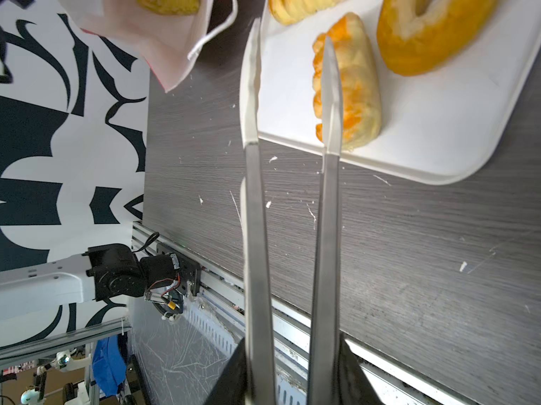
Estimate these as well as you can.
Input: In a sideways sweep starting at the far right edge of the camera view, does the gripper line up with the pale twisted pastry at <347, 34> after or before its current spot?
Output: before
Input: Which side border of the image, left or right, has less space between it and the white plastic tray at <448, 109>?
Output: right
